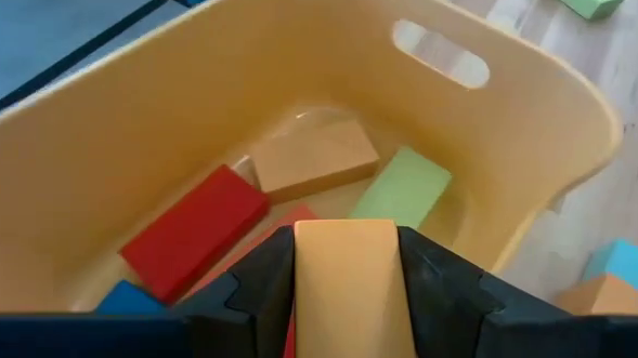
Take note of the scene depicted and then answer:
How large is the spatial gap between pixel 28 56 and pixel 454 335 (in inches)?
72.97

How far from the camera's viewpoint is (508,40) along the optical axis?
5.20 inches

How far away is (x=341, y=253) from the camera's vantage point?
9.2 cm

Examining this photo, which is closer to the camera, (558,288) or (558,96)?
(558,96)

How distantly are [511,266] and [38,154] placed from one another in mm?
195

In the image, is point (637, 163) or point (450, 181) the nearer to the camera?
point (450, 181)

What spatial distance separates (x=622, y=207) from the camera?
0.606 feet

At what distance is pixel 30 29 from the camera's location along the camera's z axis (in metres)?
1.472

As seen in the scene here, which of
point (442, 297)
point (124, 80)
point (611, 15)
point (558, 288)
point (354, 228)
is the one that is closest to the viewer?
point (442, 297)

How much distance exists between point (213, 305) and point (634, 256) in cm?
18.2

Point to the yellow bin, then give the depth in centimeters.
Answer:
(530, 115), 13.6 centimeters

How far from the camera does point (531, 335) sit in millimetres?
49

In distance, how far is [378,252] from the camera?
0.092m

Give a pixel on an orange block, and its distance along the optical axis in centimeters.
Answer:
(344,278), 8.9 centimeters

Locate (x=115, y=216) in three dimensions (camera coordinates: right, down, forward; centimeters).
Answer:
(-8.6, 1.6, 14.7)

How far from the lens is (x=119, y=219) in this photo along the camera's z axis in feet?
0.487

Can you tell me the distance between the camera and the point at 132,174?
0.468 ft

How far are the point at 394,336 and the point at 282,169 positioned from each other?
0.329ft

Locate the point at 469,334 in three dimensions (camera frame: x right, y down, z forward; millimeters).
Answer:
(28, 29, 64)
